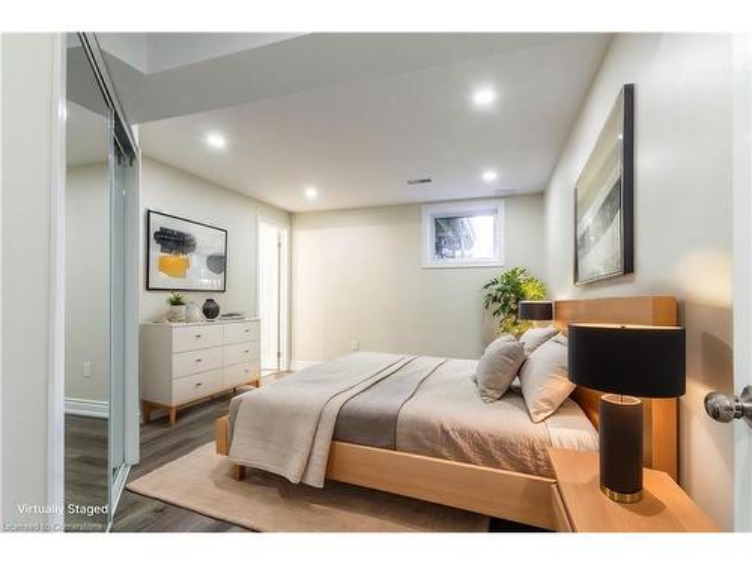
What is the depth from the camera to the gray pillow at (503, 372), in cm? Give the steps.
Opposite edges: (516, 338), (482, 400)
Real size across the view ~ 41.5 cm
Apparent size = sqrt((516 - 482)**2 + (400 - 338)**2) = 71 px
Focal length ~ 350 px
Distance = focal length * real size / apparent size = 350 * 41.5 / 71 = 204.6 cm
